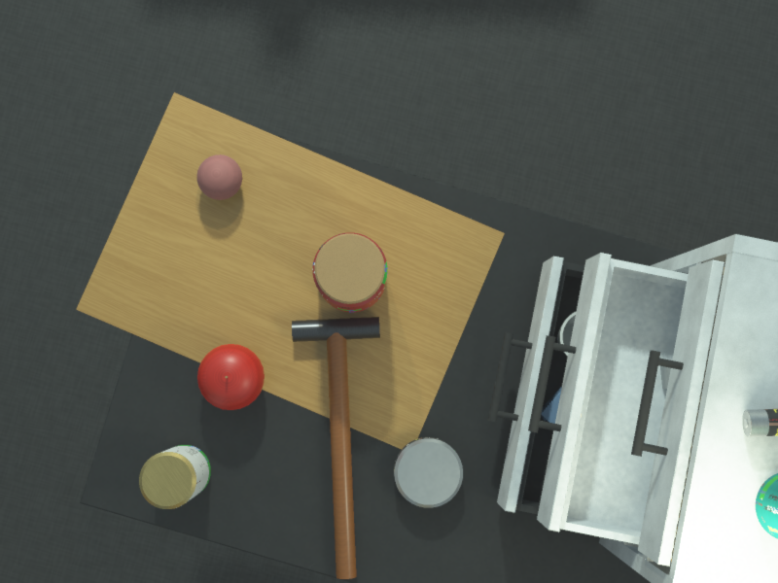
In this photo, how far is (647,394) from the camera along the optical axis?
1.12 m

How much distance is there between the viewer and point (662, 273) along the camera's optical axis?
1215 millimetres

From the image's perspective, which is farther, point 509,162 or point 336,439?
point 509,162

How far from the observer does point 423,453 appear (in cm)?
135.2

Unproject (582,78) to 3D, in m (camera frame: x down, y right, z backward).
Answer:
(-0.416, 0.376, -2.137)

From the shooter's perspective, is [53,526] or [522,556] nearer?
[522,556]

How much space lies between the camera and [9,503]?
2062 millimetres

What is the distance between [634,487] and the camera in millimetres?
1264

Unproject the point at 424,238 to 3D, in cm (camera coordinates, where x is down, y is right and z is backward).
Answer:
(-6.8, 4.6, -140.6)

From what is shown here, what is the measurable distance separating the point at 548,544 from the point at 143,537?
0.96 meters

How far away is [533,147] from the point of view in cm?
212.6

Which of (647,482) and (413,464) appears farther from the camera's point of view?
(413,464)

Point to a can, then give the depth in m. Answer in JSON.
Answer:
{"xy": [174, 476], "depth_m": 1.260}

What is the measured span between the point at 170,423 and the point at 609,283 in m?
0.57

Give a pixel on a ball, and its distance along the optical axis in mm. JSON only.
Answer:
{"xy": [219, 177], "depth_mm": 1351}

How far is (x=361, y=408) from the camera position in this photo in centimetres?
139.0

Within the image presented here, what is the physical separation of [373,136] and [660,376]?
999mm

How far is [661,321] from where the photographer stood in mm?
1278

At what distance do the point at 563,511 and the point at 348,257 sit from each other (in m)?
0.37
